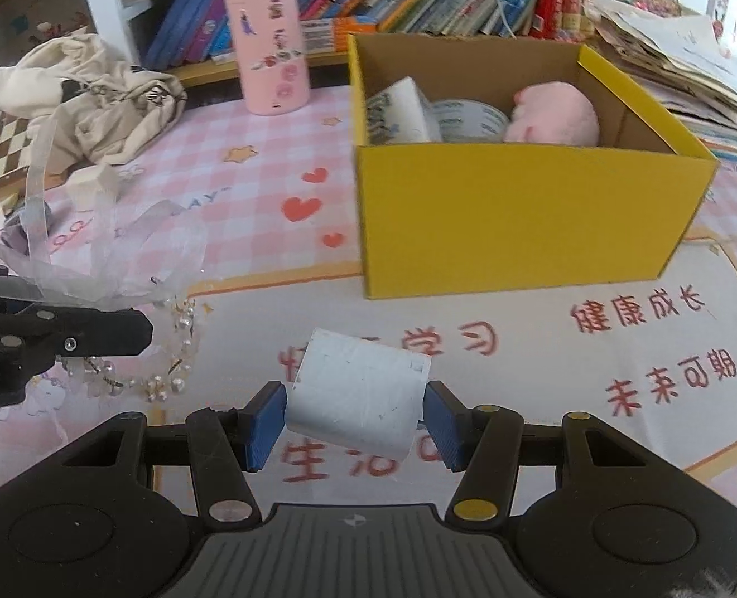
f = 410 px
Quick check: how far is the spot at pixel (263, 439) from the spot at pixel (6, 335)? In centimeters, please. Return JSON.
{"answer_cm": 8.0}
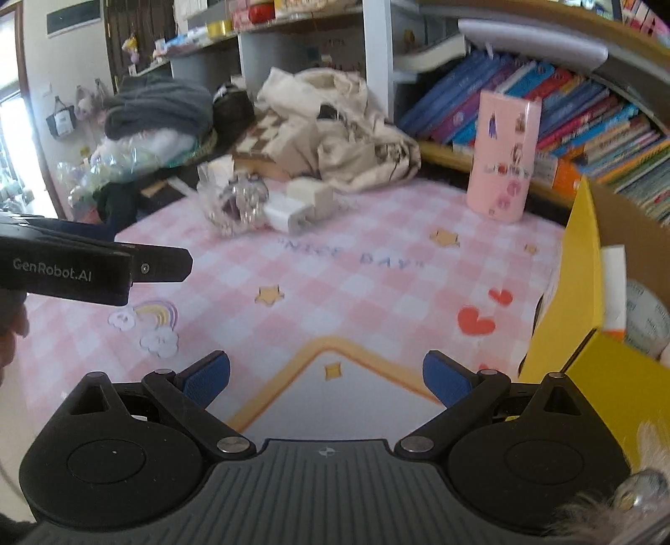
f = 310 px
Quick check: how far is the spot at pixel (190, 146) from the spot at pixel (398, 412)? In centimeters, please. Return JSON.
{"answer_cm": 55.8}
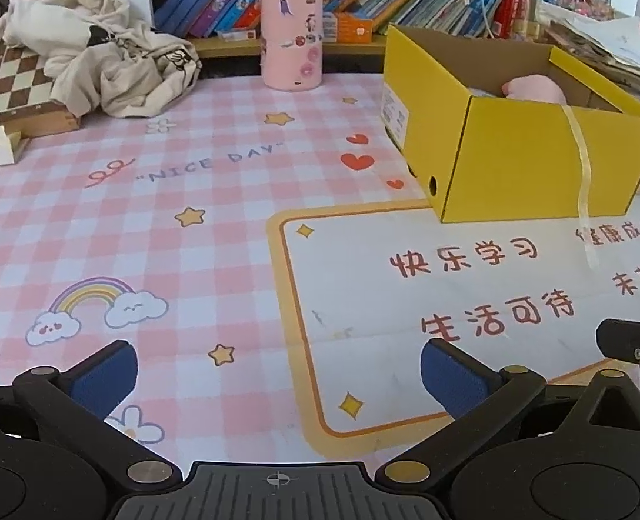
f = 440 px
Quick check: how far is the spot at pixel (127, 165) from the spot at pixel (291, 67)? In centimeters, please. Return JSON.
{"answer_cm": 26.0}
